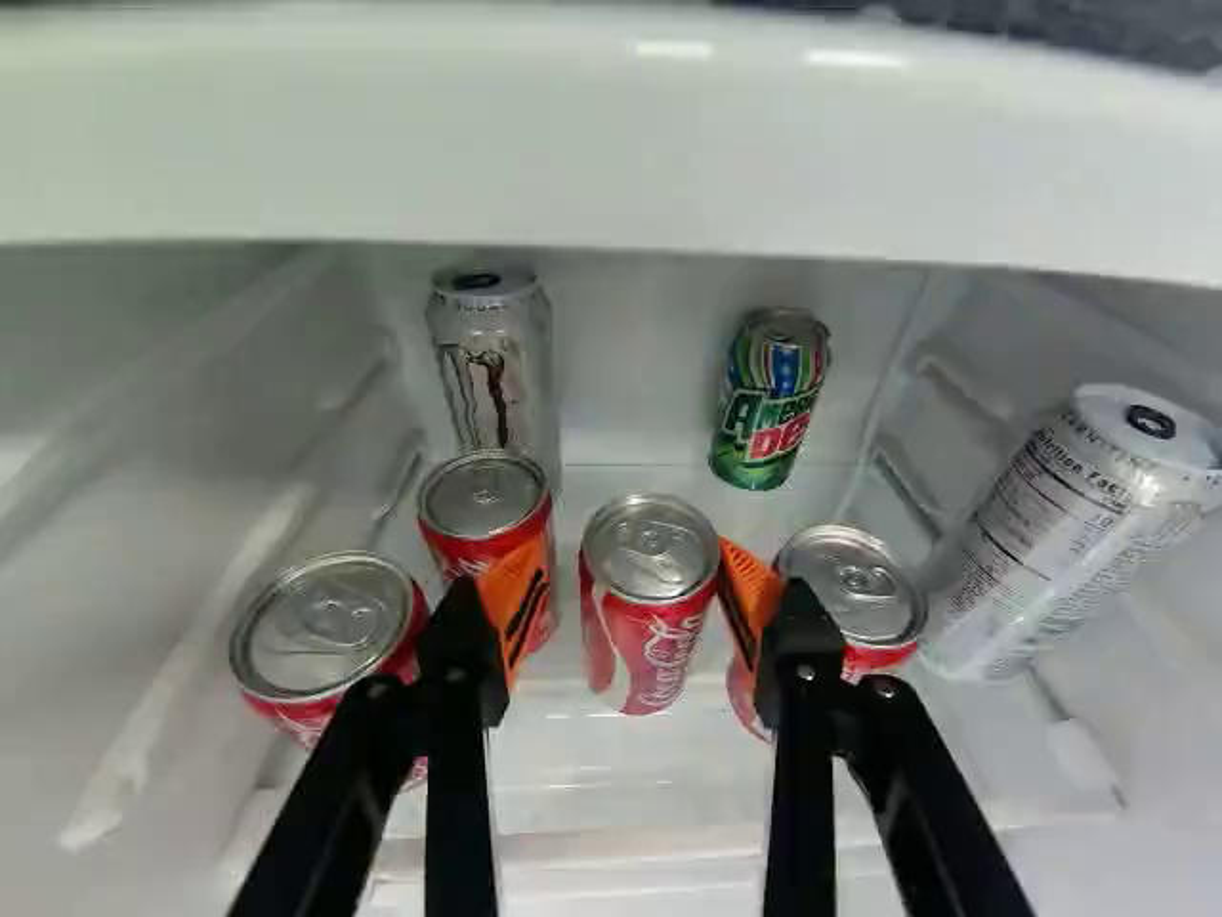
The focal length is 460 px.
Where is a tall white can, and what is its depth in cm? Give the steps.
Pixel: (1070, 543)
Opposite edges: (1005, 466), (1114, 594)
Size in pixels = √((1114 − 1005)² + (594 − 466)²) = 168 px
Physical size ≈ 6.7 cm
Distance = focal length × physical size / size in pixels = 460 × 6.7 / 168 = 18.3 cm
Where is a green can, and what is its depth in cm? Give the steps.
Pixel: (768, 411)
Opposite edges: (736, 485), (795, 307)
Size in pixels = √((795 − 736)² + (485 − 307)²) = 188 px
Physical size ≈ 12.8 cm
Distance = focal length × physical size / size in pixels = 460 × 12.8 / 188 = 31.3 cm
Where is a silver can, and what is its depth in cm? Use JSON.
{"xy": [497, 383], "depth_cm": 24.6}
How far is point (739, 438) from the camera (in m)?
0.322
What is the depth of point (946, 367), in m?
0.312
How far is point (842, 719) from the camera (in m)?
0.114
